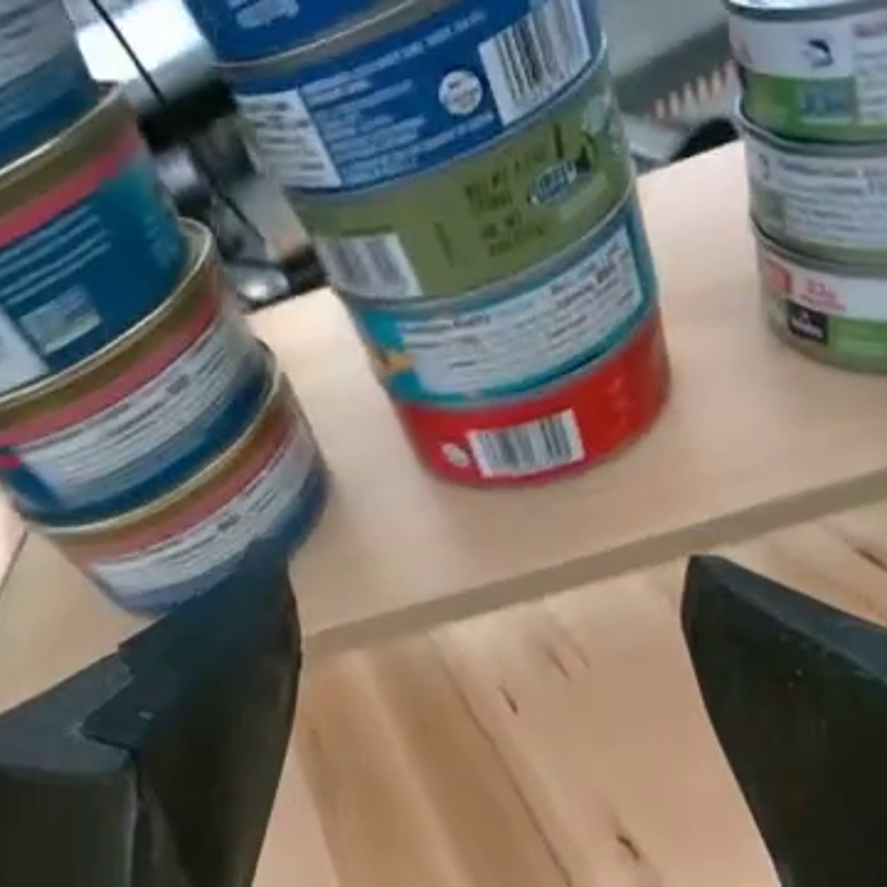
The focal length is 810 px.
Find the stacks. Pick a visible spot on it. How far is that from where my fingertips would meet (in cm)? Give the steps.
Where the fingertips would meet: pixel (504, 587), depth ~ 10.9 cm
Stacks: pixel (486, 272), depth ~ 18.0 cm
Ahead = object depth - fingertip depth = 18.0 - 10.9 = 7.1 cm
Right of the fingertips ~ 0.3 cm
Down from the fingertips ~ -5.8 cm
Total distance = sqrt(ahead**2 + right**2 + down**2) = sqrt(7.1**2 + 0.3**2 + (-5.8)**2) = 9.2 cm
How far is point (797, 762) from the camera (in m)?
0.08
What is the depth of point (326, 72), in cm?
15.4
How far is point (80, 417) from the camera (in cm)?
18.5
